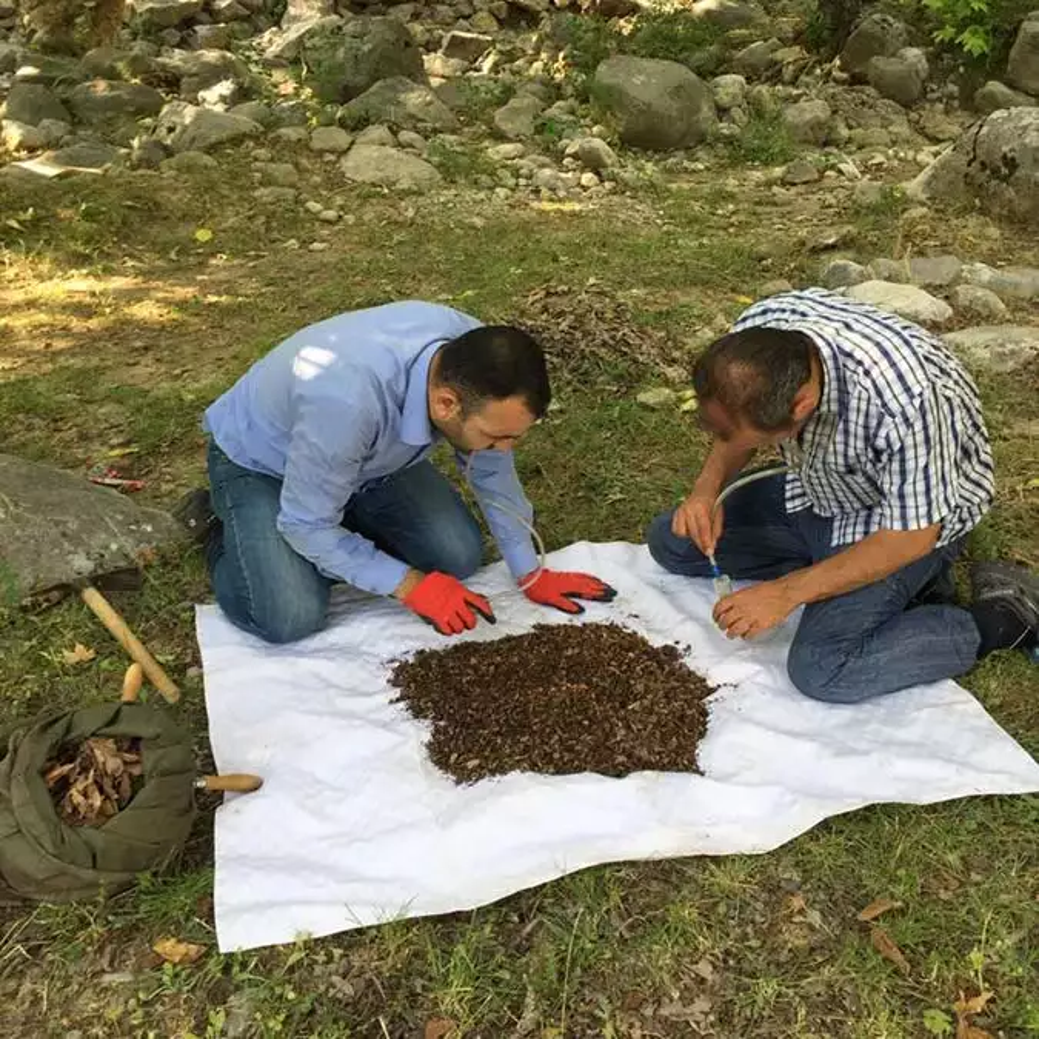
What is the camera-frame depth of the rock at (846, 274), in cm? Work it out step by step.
Opposite edges: (821, 278), (871, 272)
Physical size parallel to the image plane ~ 31.3 cm
Size in pixels = sqrt((871 - 821)**2 + (278 - 272)**2) = 50 px
Focal length ~ 980 px
Depth = focal length * physical size / size in pixels = 980 * 31.3 / 50 = 613.5 cm
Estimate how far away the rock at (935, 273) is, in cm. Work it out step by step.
Opposite edges: (908, 274), (962, 269)
Physical size parallel to the image plane ~ 33.2 cm
Size in pixels = sqrt((962 - 908)**2 + (274 - 269)**2) = 54 px
Depth = focal length * physical size / size in pixels = 980 * 33.2 / 54 = 602.5 cm
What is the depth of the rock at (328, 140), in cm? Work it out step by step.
Opposite edges: (309, 136), (352, 142)
Physical size parallel to the image plane ~ 37.1 cm
Size in pixels = sqrt((352 - 309)**2 + (142 - 136)**2) = 43 px
Depth = focal length * physical size / size in pixels = 980 * 37.1 / 43 = 845.5 cm
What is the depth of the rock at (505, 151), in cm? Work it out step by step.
Opposite edges: (486, 153), (525, 150)
Physical size parallel to the image plane ~ 34.6 cm
Size in pixels = sqrt((525 - 486)**2 + (153 - 150)**2) = 39 px
Depth = focal length * physical size / size in pixels = 980 * 34.6 / 39 = 869.4 cm
